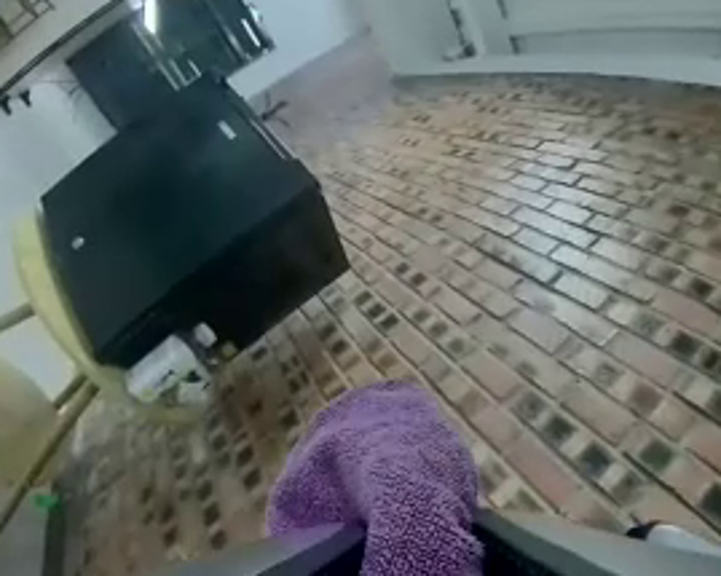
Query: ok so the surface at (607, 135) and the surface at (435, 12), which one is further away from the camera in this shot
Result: the surface at (435, 12)
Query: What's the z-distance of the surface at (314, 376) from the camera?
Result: 90.1 cm
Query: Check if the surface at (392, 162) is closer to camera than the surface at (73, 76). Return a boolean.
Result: true
